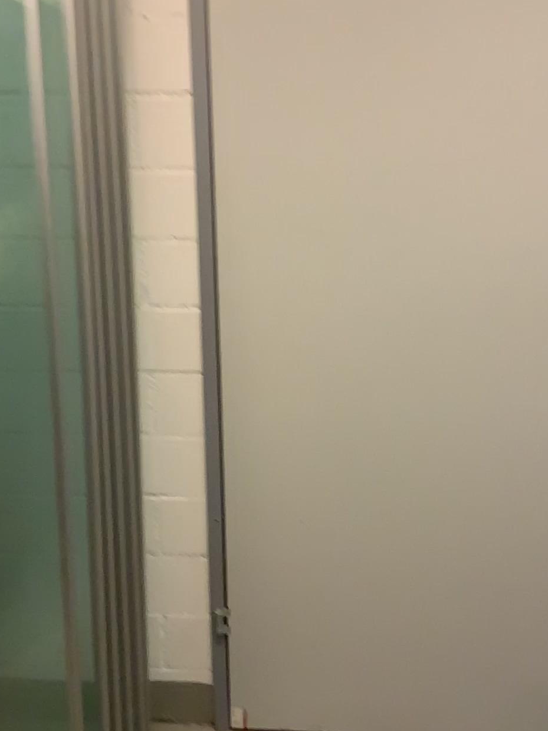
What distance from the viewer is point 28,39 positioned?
66.8 inches

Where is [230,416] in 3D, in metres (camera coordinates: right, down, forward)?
(-0.09, 0.11, 2.08)

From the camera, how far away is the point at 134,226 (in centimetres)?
196

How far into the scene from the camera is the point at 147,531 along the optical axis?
221cm

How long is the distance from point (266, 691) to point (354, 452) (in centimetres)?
65

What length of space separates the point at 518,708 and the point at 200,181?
4.61 feet

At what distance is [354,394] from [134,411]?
1.54ft

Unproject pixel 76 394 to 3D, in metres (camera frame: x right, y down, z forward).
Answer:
(-0.36, 0.05, 1.73)

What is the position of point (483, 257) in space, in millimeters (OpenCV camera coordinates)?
(427, -221, 1913)

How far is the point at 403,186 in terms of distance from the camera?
6.20 feet

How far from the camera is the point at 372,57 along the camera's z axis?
1820mm

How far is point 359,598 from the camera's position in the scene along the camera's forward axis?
218 cm

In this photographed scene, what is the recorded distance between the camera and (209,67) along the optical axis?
1.87m

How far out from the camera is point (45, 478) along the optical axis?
7.26ft

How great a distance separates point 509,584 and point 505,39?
1.17 m

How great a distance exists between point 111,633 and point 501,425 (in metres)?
0.91

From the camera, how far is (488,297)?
194cm

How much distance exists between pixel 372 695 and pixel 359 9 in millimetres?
1532
